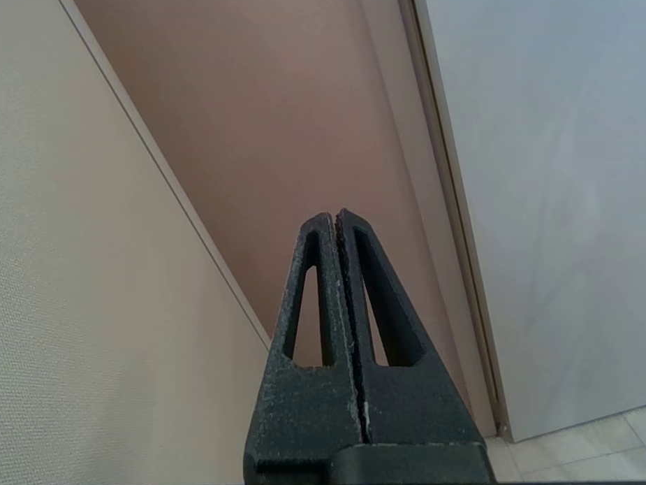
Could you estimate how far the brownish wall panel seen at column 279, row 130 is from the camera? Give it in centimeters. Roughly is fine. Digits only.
54
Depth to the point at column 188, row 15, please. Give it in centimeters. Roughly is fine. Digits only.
47
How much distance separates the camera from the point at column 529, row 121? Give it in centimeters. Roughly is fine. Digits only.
50
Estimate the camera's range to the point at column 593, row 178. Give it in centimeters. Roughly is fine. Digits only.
54
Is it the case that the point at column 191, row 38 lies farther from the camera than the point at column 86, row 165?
yes
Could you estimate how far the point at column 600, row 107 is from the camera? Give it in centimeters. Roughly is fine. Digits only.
50
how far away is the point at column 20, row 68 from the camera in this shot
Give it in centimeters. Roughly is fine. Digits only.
29
